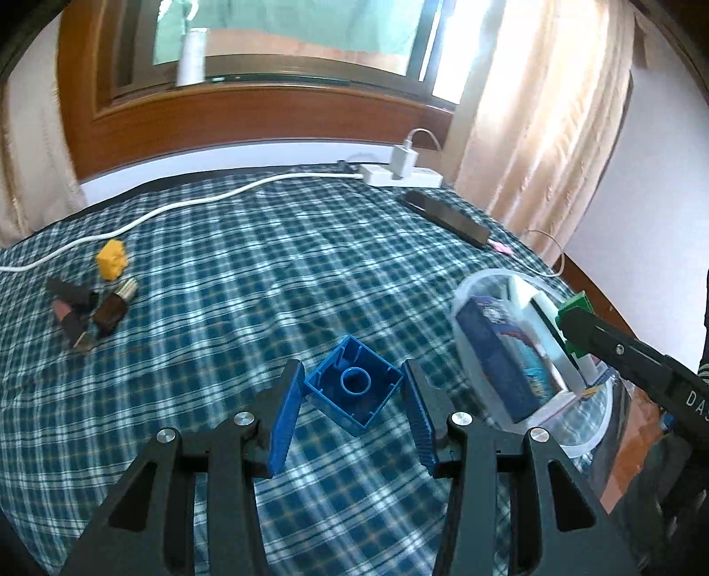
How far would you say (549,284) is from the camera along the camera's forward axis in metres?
0.356

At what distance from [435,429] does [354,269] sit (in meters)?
0.225

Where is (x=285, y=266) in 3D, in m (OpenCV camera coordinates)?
(-0.066, -0.031, 0.273)

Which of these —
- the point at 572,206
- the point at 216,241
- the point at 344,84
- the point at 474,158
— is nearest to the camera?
the point at 216,241

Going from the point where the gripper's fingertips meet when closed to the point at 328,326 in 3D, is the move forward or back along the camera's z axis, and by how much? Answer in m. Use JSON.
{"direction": "forward", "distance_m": 0.098}

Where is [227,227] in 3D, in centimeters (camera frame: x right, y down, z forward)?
(-15.0, -8.4, 30.1)

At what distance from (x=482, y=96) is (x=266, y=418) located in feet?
1.992

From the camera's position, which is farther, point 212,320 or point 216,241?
point 216,241

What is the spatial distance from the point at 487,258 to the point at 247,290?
0.315 m

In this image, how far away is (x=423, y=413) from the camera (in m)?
0.081

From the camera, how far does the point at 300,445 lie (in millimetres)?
156

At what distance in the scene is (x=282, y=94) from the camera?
365mm

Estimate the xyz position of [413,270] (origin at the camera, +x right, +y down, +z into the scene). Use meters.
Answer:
(0.071, -0.030, 0.303)

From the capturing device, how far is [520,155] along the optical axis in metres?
0.604

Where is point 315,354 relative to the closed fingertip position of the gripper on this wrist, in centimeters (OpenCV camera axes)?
(-2.7, 1.0, 7.7)

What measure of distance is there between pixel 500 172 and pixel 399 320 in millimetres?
582

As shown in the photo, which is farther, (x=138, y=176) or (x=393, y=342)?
(x=138, y=176)

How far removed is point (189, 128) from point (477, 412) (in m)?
0.545

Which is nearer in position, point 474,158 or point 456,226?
point 456,226

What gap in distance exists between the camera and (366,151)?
1.758 feet

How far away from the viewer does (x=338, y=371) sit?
11.6 centimetres

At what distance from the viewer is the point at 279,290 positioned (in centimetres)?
24.5

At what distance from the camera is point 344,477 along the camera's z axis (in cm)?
14.6

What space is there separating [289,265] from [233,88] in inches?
13.22

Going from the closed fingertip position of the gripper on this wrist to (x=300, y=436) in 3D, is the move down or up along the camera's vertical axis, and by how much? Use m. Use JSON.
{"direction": "down", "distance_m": 0.057}

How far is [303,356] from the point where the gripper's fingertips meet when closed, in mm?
83

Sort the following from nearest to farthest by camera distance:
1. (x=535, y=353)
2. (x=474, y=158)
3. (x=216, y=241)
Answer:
(x=535, y=353), (x=216, y=241), (x=474, y=158)
